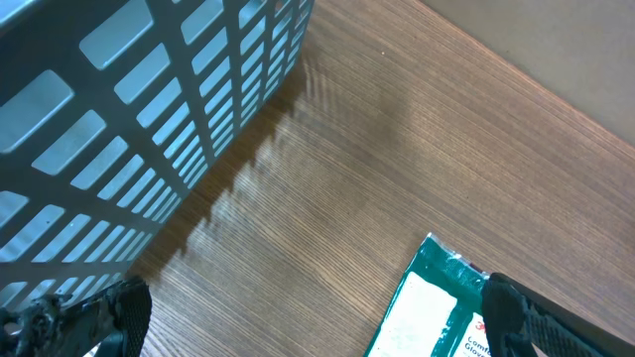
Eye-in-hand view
**What move do the gripper fingers need, in their own frame, to reach the packet seen at (x=433, y=326)? A rough figure will do.**
right by 4 inches, down by 8 inches, forward by 6 inches

